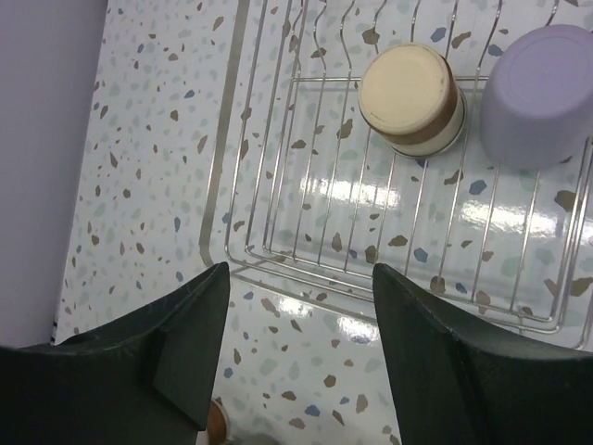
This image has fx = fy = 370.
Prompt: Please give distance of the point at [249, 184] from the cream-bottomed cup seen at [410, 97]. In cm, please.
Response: 25.0

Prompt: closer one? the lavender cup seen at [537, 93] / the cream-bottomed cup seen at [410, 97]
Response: lavender cup

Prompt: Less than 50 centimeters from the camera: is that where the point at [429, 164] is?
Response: yes

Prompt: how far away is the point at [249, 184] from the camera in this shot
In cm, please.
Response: 45.6

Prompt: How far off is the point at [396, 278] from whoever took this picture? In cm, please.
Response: 12.1

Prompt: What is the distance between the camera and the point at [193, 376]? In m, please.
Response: 0.103

